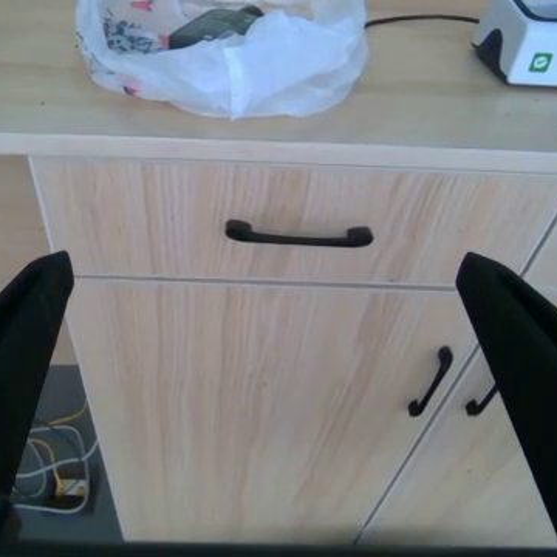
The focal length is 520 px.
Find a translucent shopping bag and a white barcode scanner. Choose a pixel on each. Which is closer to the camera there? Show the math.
Translucent shopping bag: at (263, 70), depth ≈ 36.3 cm
White barcode scanner: at (550, 39), depth ≈ 48.0 cm
Depths: 36.3 < 48.0
Answer: translucent shopping bag
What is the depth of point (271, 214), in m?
0.449
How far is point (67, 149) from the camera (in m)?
0.402
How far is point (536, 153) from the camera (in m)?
0.414
